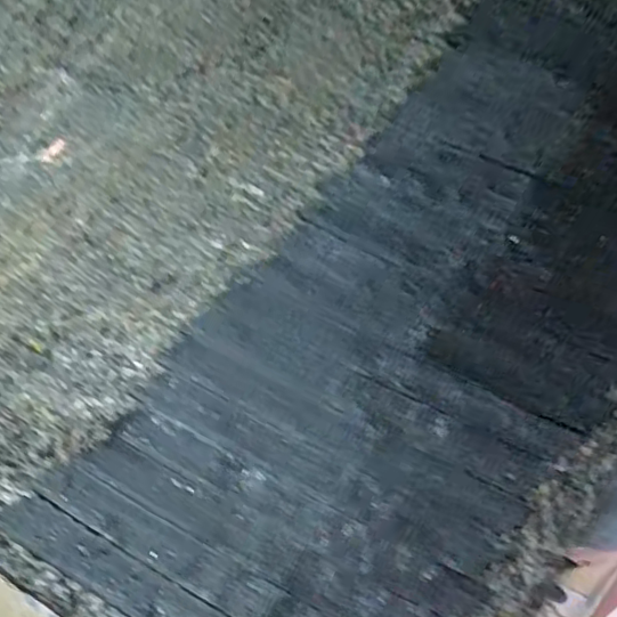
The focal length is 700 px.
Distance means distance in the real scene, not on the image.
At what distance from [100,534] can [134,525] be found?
0.018 m

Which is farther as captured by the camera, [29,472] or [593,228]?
[593,228]

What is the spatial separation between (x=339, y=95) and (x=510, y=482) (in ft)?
0.924

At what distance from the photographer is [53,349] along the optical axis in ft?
1.307

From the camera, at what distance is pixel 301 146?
49.6 centimetres

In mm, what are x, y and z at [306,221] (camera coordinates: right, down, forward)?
(-5, -51, 463)

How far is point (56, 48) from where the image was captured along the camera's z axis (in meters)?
0.519

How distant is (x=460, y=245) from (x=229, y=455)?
195 millimetres

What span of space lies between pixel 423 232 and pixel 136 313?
0.183 meters

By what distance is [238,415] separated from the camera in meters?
0.389

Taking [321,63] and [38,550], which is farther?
[321,63]

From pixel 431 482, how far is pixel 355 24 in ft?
1.112

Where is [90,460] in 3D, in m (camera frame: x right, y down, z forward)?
(-0.119, 0.082, 0.363)

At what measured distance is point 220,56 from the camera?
0.527 meters

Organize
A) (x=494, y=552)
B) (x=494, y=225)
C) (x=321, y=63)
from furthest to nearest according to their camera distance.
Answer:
(x=321, y=63) > (x=494, y=225) > (x=494, y=552)

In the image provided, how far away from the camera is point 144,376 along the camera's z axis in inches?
15.58

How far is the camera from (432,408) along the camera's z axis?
0.407 m

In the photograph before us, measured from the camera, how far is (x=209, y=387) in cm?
39.5

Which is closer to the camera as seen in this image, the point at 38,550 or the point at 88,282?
the point at 38,550

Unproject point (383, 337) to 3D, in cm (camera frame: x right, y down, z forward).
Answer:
(4.1, 1.9, 42.9)

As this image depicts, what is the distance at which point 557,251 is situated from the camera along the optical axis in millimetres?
479

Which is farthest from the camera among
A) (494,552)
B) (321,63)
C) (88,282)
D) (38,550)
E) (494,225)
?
(321,63)

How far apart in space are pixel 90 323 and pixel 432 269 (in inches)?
8.19
